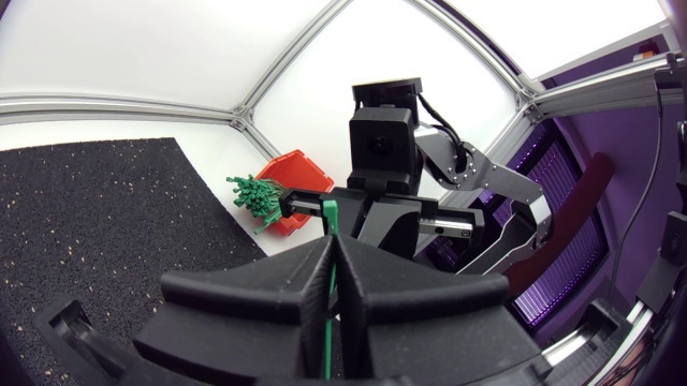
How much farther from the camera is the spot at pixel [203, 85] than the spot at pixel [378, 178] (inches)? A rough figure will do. 16
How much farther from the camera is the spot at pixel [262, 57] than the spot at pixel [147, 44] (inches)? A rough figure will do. 14
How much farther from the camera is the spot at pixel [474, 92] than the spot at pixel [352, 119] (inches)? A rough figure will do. 19
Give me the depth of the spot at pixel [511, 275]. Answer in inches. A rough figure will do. 64
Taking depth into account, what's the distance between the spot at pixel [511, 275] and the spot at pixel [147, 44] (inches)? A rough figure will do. 104
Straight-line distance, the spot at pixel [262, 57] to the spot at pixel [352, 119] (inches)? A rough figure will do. 27
